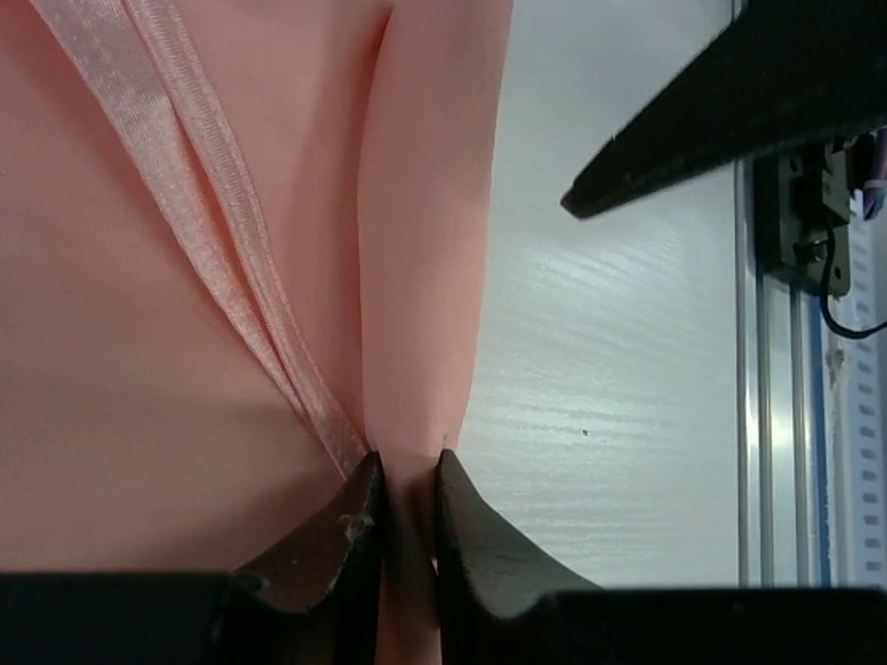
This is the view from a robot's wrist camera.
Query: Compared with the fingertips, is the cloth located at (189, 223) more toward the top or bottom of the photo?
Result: The cloth located at (189, 223) is nearer the top of the photo than the fingertips.
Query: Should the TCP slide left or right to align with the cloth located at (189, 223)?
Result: The answer is left.
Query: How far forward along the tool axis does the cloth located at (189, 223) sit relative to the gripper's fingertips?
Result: 1.2 inches more.
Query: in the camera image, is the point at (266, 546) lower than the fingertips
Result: Yes.
